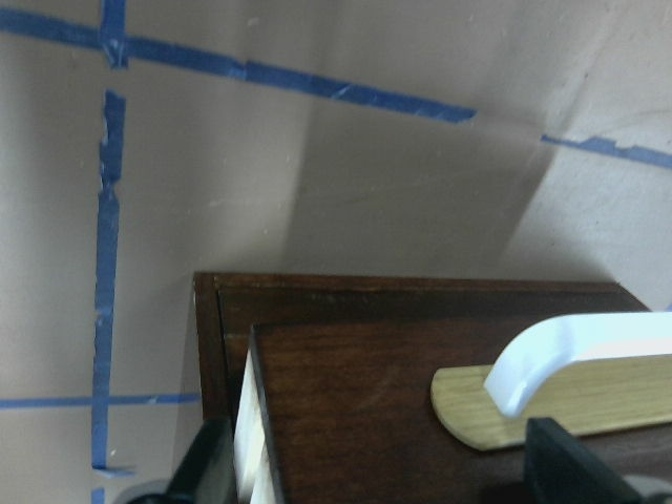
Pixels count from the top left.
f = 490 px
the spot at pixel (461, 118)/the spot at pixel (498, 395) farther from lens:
The spot at pixel (461, 118).
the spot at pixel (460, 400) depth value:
7.7 inches.
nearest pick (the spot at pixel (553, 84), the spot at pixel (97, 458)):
The spot at pixel (553, 84).
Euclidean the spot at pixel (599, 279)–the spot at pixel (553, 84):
7.6 inches.
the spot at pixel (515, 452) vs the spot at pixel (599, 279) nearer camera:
The spot at pixel (515, 452).
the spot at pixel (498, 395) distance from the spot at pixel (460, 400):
0.6 inches.
